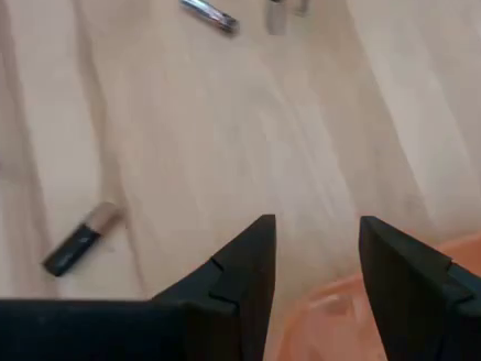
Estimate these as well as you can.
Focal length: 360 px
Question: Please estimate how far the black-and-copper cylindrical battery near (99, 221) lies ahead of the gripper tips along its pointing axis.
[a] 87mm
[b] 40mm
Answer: [a]

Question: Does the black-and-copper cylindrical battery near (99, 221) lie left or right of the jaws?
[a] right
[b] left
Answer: [b]

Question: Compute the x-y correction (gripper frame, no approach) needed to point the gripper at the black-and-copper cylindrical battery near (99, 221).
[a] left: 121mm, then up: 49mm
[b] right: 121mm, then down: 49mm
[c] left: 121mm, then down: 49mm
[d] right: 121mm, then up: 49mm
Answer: [c]

